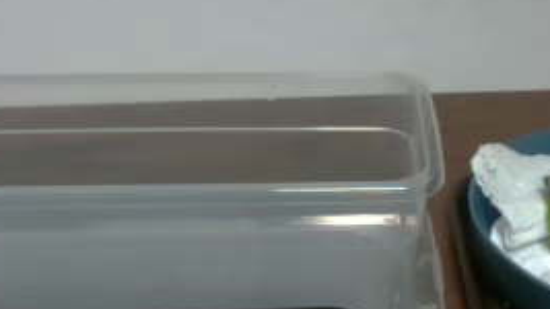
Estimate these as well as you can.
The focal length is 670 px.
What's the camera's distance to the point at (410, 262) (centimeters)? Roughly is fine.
31 centimetres

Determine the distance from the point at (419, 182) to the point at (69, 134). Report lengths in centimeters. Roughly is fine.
23 centimetres

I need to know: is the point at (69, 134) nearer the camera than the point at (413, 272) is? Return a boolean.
false

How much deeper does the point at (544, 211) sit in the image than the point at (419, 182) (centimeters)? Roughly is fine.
8 centimetres

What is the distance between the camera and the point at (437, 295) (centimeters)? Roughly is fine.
35 centimetres

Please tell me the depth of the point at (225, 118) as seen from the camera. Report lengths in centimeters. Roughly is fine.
39 centimetres

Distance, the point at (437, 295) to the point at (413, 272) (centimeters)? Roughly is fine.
5 centimetres

